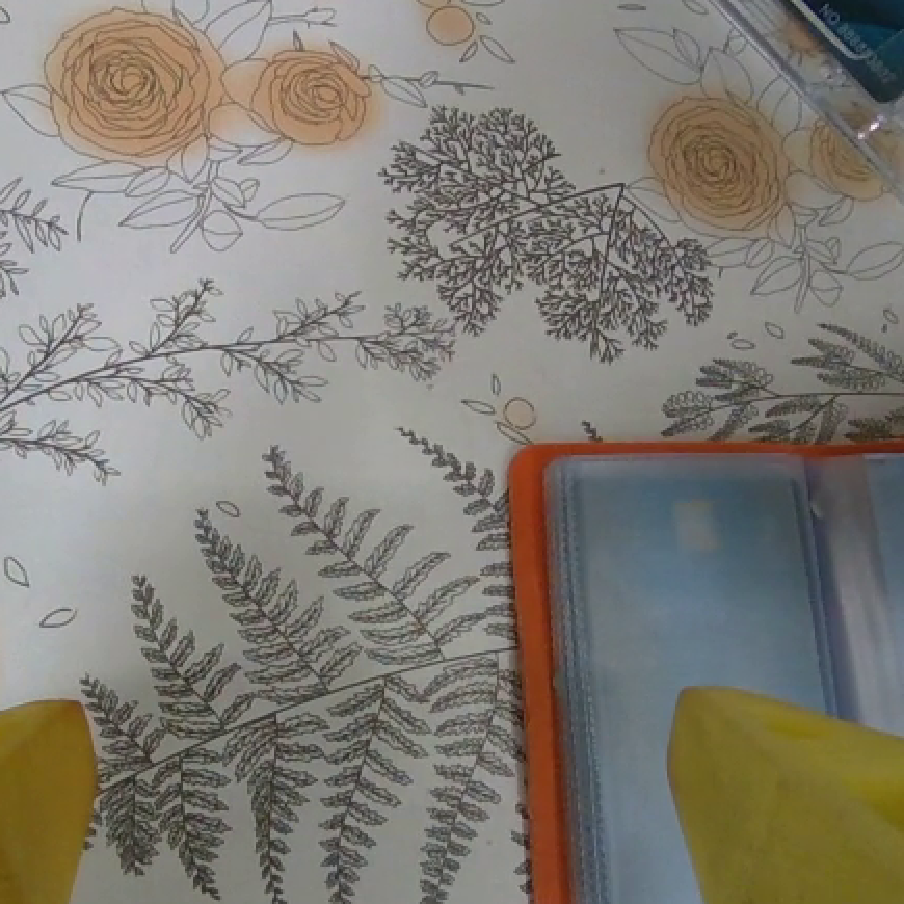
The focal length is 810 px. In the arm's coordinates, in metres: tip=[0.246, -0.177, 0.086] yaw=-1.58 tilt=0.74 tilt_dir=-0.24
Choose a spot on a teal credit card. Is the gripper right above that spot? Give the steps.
Teal credit card: pixel (896, 5)
Going straight down, the gripper lands at: (307, 703)
Gap right in the image ≈ 0.146 m
Gap up in the image ≈ 0.168 m
Image right, in the arm's axes = (cos(yaw), sin(yaw)) = (cos(-1.58), sin(-1.58)) = (-0.009, -1.000)
Image up, in the arm's axes = (-sin(yaw), cos(yaw)) = (1.000, -0.009)
Move = gap right × image right + gap up × image up = 0.146 × (-0.009, -1.000) + 0.168 × (1.000, -0.009) = (0.167, -0.148) m
Target = tip + move = (0.246, -0.177) + (0.167, -0.148) = (0.413, -0.325) m
Length of the move = √(0.167² + (-0.148)²) = 0.223 m
Lined up (within 0.02 m)? 0.223 ≥ 0.02, so no
